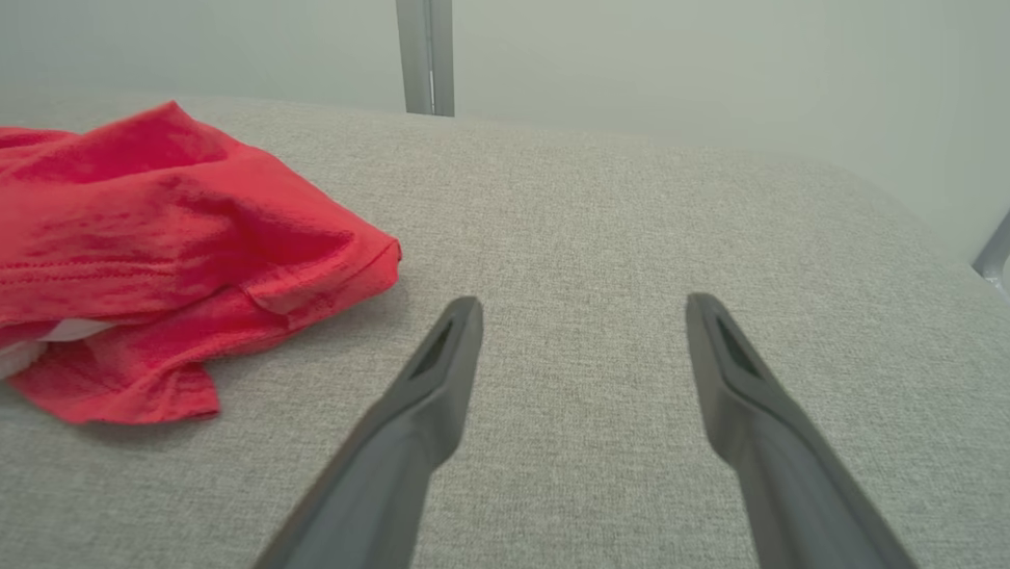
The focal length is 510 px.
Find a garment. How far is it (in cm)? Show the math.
Position in the image: (124, 252)
Edges: (130, 118), (165, 421)
Apparent size = sqrt((165 - 130)^2 + (421 - 118)^2) = 305 px
Real size ≈ 10.9 cm
Depth = focal length * real size / apparent size = 510 * 10.9 / 305 = 18.2 cm
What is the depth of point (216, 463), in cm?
17.6
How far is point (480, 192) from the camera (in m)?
0.329
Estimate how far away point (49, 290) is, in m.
0.164
